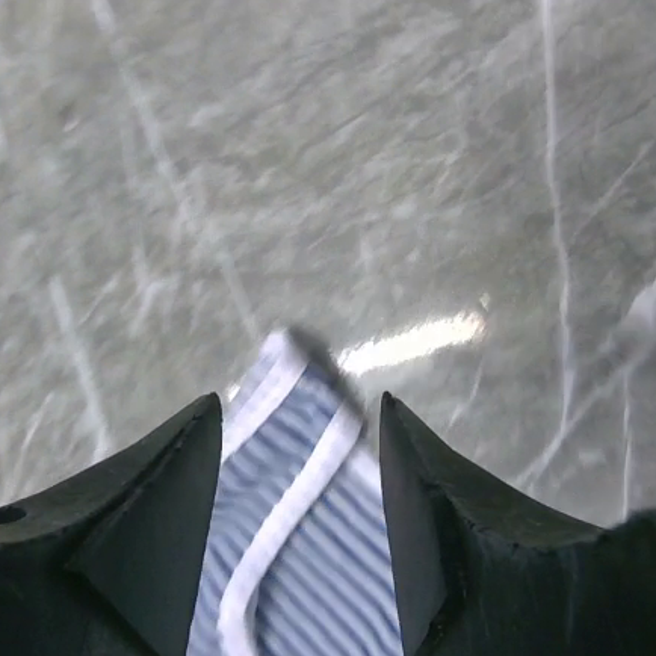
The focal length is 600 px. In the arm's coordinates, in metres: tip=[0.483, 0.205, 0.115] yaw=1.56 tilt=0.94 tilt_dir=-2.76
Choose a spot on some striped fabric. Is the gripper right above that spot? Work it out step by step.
Striped fabric: pixel (295, 620)
Where the gripper would land: (424, 379)
Error right in the image: about -0.061 m
Error up in the image: about -0.114 m
Image right, in the arm's axes = (cos(yaw), sin(yaw)) = (cos(1.56), sin(1.56)) = (0.011, 1.000)
Image up, in the arm's axes = (-sin(yaw), cos(yaw)) = (-1.000, 0.011)
Move = error right * image right + error up * image up = -0.061 * (0.011, 1.000) + (-0.114) * (-1.000, 0.011) = (0.113, -0.062) m
Target = tip + move = (0.483, 0.205) + (0.113, -0.062) = (0.596, 0.143) m
Distance to move = sqrt(0.113^2 + (-0.062)^2) = 0.129 m
Lined up (within 0.02 m)? 0.129 >= 0.02, so no
